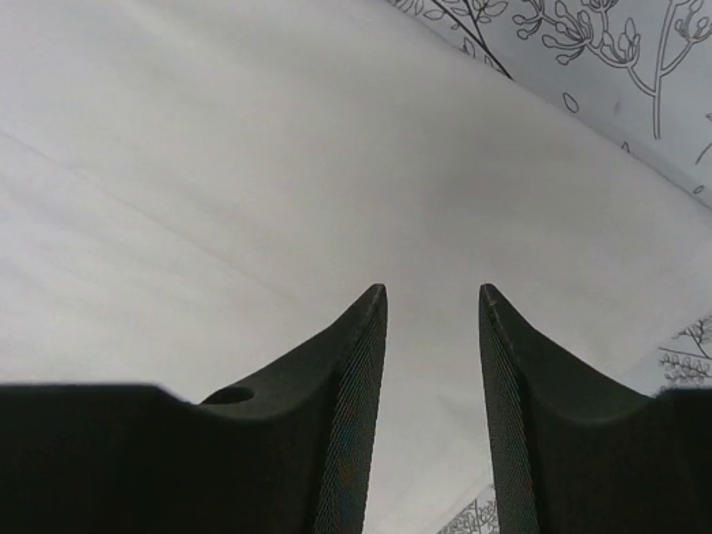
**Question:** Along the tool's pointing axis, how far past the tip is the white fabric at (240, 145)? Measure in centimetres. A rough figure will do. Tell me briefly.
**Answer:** 6cm more.

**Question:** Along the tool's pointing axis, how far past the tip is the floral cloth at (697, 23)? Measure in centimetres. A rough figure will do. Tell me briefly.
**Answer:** 6cm more.

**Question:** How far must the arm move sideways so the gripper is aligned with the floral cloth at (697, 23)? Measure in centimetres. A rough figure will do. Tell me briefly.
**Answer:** That's 7cm right.

